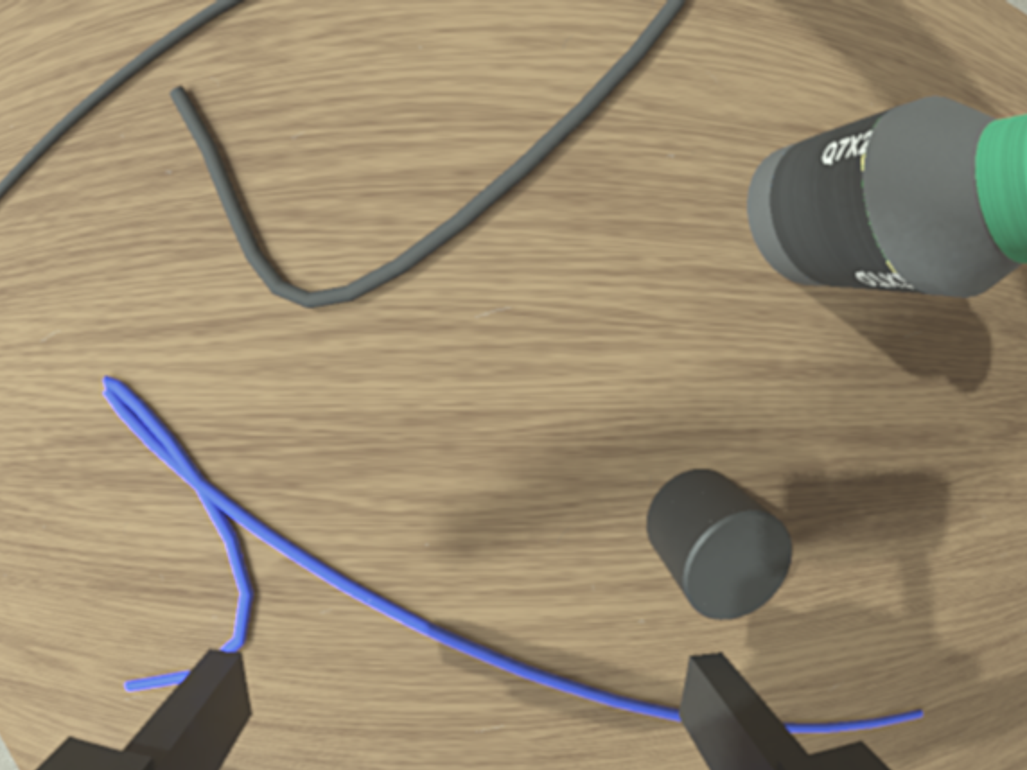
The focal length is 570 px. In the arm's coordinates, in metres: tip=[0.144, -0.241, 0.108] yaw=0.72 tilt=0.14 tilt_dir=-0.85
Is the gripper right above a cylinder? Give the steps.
Cylinder: at (719, 544)
Going straight down, the gripper lands at: (466, 565)
Error right in the picture ≈ 0.067 m
Error up in the picture ≈ 0.025 m
Picture right, in the arm's axes = (cos(yaw), sin(yaw)) = (cos(0.72), sin(0.72)) = (0.752, 0.659)
Picture up, in the arm's axes = (-sin(yaw), cos(yaw)) = (-0.659, 0.752)
Move = error right × picture right + error up × picture up = 0.067 × (0.752, 0.659) + 0.025 × (-0.659, 0.752) = (0.034, 0.063) m
Target = tip + move = (0.144, -0.241) + (0.034, 0.063) = (0.178, -0.178) m
Length of the move = √(0.034² + 0.063²) = 0.072 m
Lined up (within 0.02 m)? 0.072 ≥ 0.02, so no
